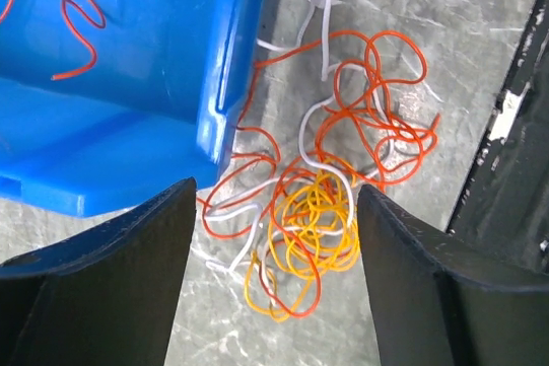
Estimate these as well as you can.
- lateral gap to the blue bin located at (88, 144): 9.2 cm left.
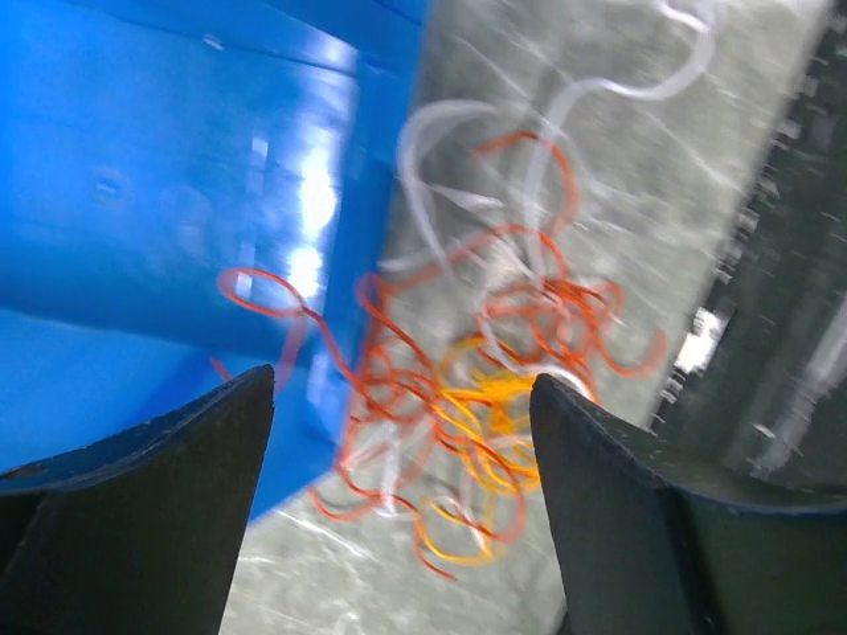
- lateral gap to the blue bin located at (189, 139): 8.8 cm left.
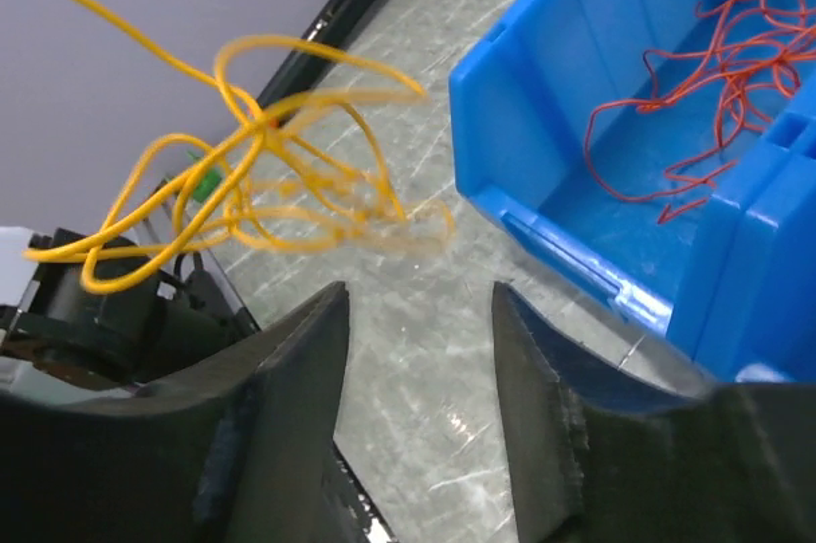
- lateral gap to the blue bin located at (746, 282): 10.0 cm right.
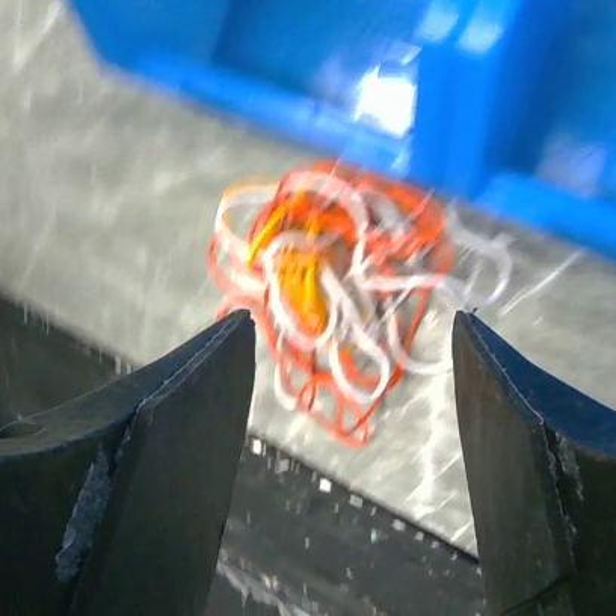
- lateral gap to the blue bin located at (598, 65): 9.8 cm right.
